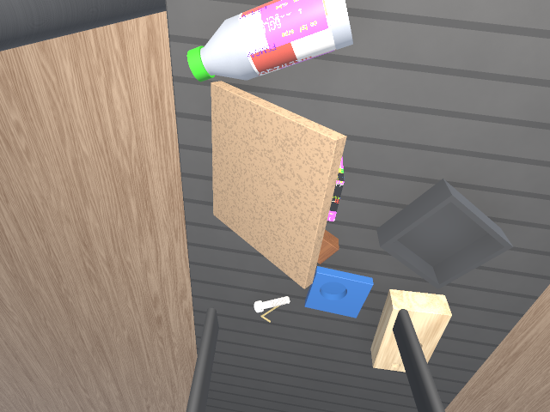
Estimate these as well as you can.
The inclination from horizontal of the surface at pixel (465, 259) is 90°.
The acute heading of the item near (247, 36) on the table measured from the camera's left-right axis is 19°.
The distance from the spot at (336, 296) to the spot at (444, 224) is 7.6 in.
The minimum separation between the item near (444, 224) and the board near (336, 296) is 2.7 in.
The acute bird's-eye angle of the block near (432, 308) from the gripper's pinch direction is 89°.
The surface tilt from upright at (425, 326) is 90°.
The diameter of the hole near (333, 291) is 1.6 in.
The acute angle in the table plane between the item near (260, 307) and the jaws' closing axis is 27°.
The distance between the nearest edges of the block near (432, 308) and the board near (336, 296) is 1.2 in.
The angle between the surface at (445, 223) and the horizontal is 0°.
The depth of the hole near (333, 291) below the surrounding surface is 0.4 in.
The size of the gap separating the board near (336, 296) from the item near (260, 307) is 1.0 in.
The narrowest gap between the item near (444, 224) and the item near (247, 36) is 7.6 in.
